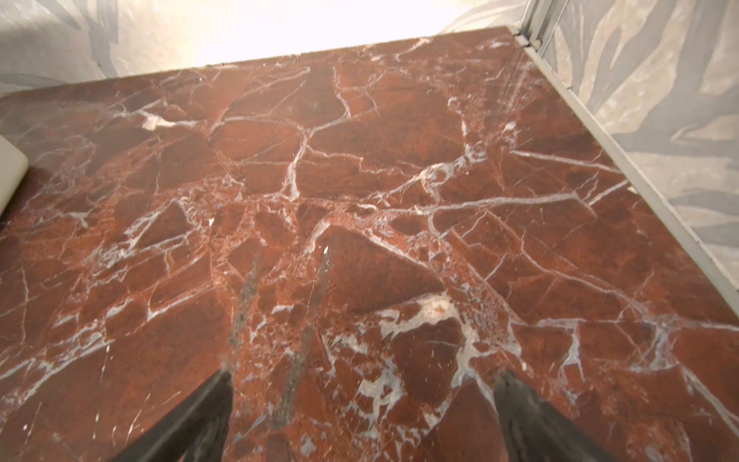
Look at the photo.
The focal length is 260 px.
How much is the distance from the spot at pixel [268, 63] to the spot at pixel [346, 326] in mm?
323 mm
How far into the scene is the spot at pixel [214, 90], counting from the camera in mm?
309 mm
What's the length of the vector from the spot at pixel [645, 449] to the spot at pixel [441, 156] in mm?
208 mm
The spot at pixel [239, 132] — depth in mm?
268 mm
